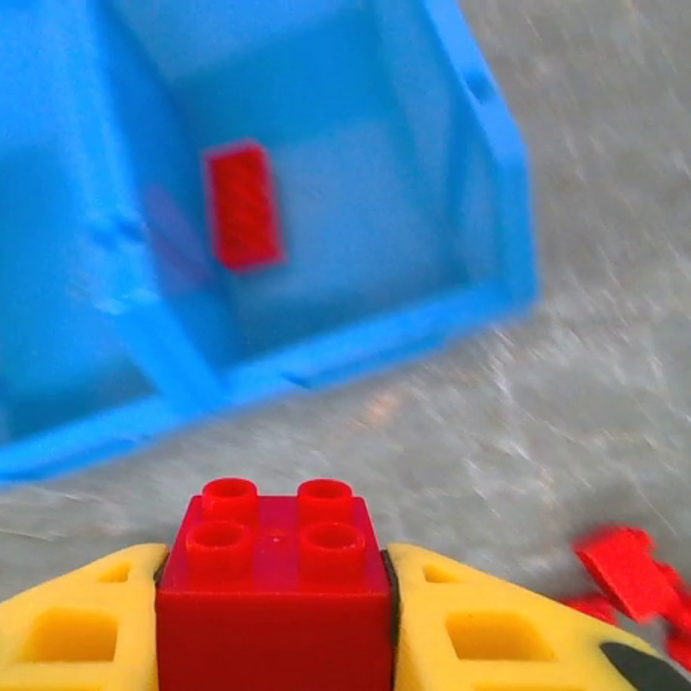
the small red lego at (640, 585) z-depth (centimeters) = 23.1
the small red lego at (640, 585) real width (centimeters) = 2.3
